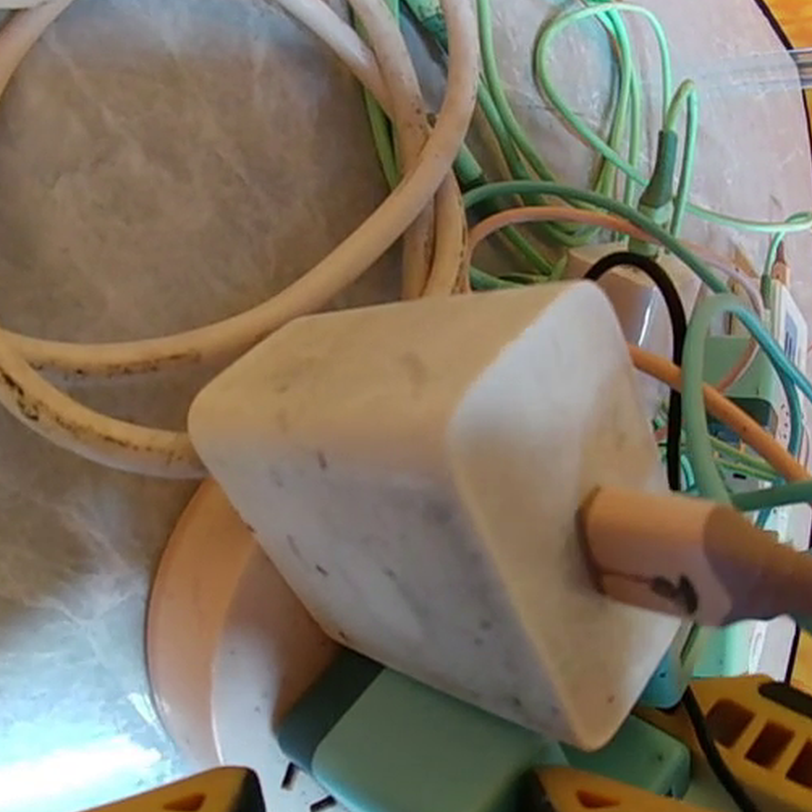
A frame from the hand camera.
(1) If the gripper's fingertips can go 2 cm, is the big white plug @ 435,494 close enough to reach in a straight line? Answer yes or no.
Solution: no
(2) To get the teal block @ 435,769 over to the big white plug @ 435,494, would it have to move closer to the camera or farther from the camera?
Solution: closer
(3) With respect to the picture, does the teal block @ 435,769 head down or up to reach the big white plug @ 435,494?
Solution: up
